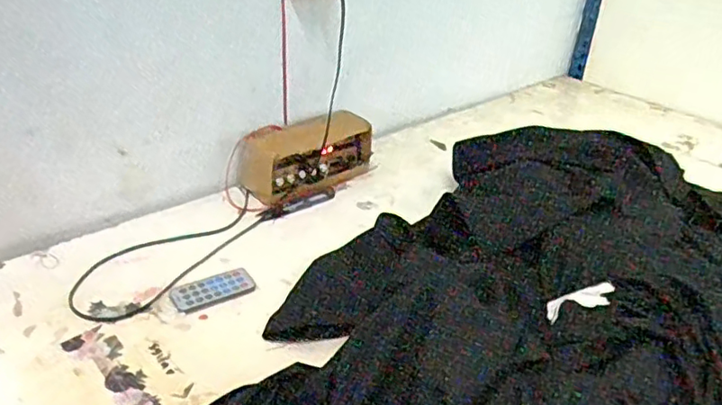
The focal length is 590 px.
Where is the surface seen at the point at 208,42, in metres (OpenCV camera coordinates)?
(-0.188, -0.197, 0.727)

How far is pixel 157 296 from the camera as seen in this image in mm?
617

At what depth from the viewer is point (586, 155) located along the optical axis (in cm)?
75.2

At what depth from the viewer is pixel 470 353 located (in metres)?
0.488

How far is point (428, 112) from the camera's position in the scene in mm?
1073

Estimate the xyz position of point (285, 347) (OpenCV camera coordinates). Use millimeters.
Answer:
(-73, 142, 575)

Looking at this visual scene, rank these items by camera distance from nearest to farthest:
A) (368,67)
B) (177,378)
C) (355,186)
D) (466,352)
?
1. (466,352)
2. (177,378)
3. (355,186)
4. (368,67)

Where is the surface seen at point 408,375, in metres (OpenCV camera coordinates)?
(0.038, 0.138, 0.471)

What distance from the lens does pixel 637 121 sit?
3.537ft

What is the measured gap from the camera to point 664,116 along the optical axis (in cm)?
110.9

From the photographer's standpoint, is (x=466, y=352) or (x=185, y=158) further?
(x=185, y=158)

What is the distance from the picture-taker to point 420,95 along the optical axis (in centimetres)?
104.9

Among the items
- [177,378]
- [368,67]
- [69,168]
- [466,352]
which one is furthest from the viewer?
[368,67]

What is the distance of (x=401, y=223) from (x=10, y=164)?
16.82 inches

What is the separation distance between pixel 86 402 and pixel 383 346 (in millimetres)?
260

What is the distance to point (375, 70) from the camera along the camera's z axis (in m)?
0.945

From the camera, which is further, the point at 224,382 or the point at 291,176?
the point at 291,176

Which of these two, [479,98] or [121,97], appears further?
[479,98]

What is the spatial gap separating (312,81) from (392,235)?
0.271 metres

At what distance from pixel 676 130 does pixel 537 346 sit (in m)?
0.735

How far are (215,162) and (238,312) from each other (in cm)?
26.9

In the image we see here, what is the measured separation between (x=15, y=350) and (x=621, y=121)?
993mm

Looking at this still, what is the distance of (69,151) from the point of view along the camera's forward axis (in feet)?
2.114
